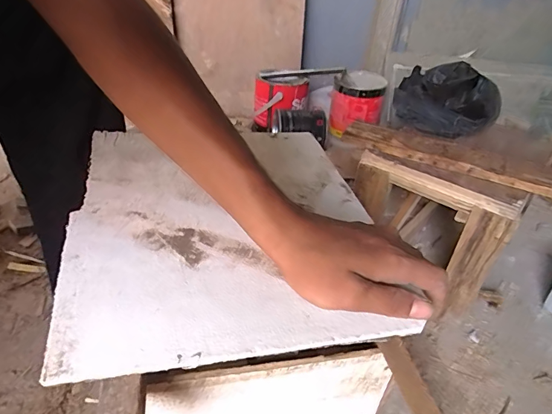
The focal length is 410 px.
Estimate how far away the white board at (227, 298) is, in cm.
37.3
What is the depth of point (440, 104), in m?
0.710
